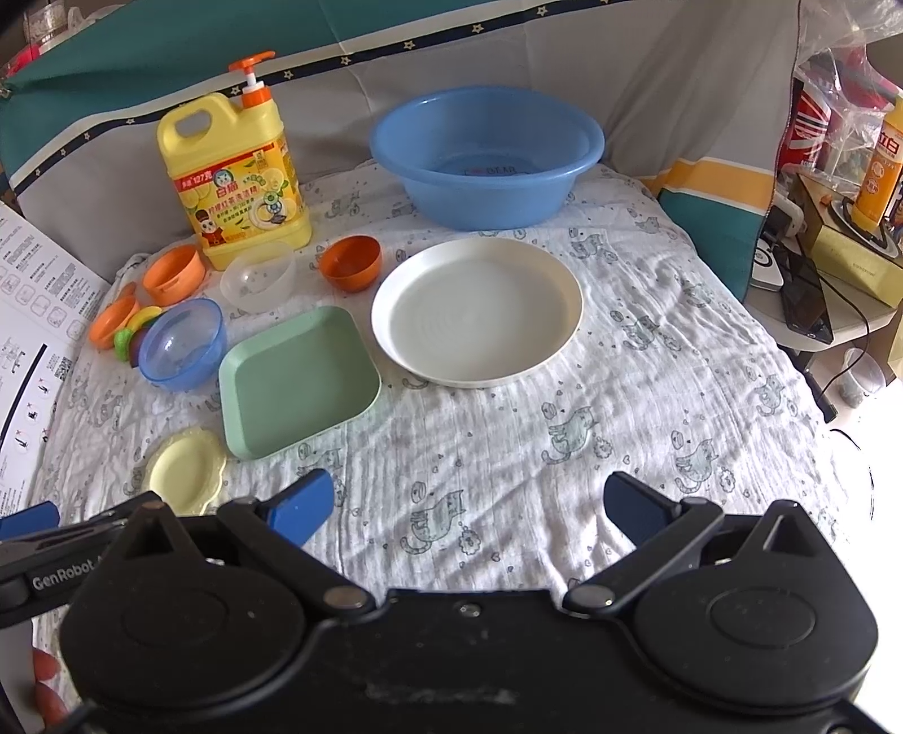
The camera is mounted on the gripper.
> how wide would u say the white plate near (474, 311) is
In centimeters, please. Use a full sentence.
From the image, the width of the white plate near (474, 311) is estimated at 18.7cm.
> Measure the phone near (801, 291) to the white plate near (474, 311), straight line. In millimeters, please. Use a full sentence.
The Euclidean distance from the phone near (801, 291) to the white plate near (474, 311) measures 446mm.
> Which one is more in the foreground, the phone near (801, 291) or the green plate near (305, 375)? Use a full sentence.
Checking the phone near (801, 291) against the green plate near (305, 375), the one with less depth is the green plate.
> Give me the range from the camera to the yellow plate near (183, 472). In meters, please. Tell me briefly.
The yellow plate near (183, 472) sits 0.295m from the camera.
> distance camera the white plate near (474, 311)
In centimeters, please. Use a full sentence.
The white plate near (474, 311) appears at a camera distance of 38.4cm.
